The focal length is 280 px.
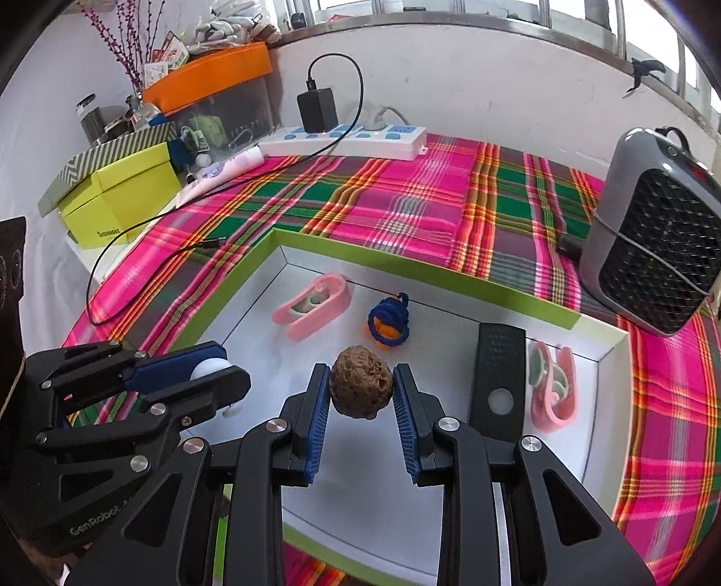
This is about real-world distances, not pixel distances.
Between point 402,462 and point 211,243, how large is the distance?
246 millimetres

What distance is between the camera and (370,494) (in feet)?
0.36

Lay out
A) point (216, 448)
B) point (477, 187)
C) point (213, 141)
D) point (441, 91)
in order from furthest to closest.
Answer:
point (213, 141) → point (441, 91) → point (477, 187) → point (216, 448)

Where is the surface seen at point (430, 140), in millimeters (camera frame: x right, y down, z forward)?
(105, -237, 348)

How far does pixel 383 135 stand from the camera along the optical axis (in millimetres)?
307

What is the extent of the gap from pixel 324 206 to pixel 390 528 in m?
0.26

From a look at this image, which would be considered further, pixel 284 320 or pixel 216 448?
pixel 284 320

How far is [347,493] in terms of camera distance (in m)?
0.11

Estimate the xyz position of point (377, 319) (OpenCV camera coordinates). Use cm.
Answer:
(1.1, 1.0, 15.3)

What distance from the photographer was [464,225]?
216 mm

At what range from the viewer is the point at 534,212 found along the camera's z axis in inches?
8.72

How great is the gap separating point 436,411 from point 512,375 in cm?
5.3

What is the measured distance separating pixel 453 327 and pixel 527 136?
1.330 feet

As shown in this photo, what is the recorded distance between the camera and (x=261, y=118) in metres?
0.46

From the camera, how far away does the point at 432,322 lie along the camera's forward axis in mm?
162

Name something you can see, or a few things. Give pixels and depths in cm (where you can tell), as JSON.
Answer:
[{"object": "yellow-green box", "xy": [122, 194]}, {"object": "ball", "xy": [208, 366], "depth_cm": 11.7}, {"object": "black remote", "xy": [498, 379], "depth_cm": 11.3}, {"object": "orange bin", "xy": [212, 72]}, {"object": "grey fan heater", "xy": [654, 239]}, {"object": "brown walnut", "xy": [361, 388], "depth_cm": 10.4}]

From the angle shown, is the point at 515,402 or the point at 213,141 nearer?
the point at 515,402

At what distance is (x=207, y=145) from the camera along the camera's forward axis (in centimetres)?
40.6
